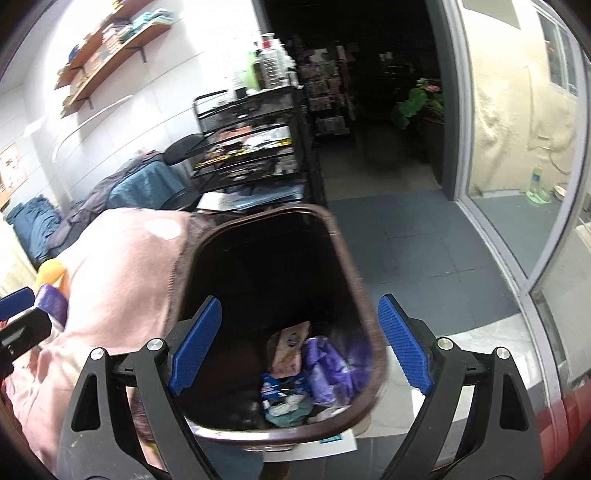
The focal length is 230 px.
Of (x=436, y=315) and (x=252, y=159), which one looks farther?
(x=436, y=315)

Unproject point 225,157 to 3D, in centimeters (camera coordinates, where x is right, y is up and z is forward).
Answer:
(-21.3, 23.2, 59.8)

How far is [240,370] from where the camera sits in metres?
0.330

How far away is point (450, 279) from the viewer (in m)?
0.846

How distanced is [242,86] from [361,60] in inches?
114.19

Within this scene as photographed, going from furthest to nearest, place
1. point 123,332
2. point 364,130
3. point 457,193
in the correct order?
point 364,130 → point 457,193 → point 123,332

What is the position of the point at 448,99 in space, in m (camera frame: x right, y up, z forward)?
(0.848, 0.790, 0.909)

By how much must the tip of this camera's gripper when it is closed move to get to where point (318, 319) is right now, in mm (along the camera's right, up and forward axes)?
(40, -140, 339)

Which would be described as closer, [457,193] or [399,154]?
[457,193]

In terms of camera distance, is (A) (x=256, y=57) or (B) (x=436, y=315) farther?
(B) (x=436, y=315)

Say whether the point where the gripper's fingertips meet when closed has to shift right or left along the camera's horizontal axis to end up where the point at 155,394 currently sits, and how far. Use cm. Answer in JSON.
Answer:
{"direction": "left", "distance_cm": 4.4}

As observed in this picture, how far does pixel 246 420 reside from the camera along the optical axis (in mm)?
272

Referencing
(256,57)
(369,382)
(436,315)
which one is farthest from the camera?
(436,315)

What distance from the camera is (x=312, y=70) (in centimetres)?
238.0

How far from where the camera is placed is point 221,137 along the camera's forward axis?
2.052 feet

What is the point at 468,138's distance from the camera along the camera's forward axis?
0.932 m

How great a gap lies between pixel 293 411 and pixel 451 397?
1.279 feet

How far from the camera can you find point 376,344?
0.500 feet

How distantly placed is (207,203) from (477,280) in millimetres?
1162

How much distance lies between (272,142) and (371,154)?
191.6cm

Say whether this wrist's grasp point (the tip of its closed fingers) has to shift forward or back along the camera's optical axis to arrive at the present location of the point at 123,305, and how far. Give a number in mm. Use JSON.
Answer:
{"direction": "forward", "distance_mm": 63}

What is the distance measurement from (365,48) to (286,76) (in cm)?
303.7

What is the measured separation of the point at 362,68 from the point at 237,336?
3584 millimetres

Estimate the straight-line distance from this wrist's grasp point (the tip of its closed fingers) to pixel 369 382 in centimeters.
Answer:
8.0

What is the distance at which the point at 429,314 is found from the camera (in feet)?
2.496

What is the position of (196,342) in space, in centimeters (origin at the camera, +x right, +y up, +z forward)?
(-4.3, -4.3, 8.0)

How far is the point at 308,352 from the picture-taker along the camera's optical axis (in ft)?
1.282
